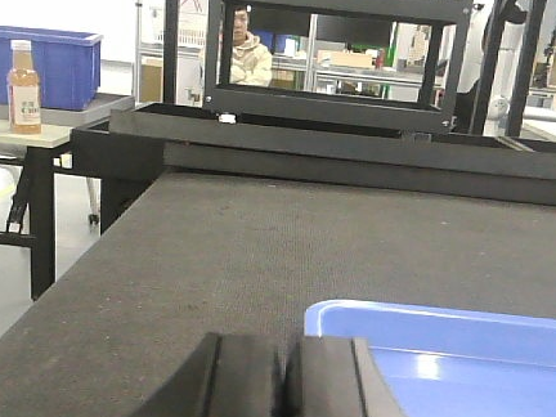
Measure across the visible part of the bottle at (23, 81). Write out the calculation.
Physical size ≈ 16.3 cm
Endpoints: (22, 40), (25, 132)
Size in the image = √((25 − 22)² + (132 − 40)²) = 92 px
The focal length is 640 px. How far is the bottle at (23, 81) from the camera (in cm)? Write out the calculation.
Depth = focal length × physical size / size in the image = 640 × 16.3 / 92 = 113.4 cm
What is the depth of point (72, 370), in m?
0.421
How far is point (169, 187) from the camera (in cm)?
93.6
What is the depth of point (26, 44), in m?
1.164
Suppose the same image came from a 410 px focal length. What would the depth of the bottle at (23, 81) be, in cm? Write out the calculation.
Depth = focal length × physical size / size in the image = 410 × 16.3 / 92 = 72.6 cm
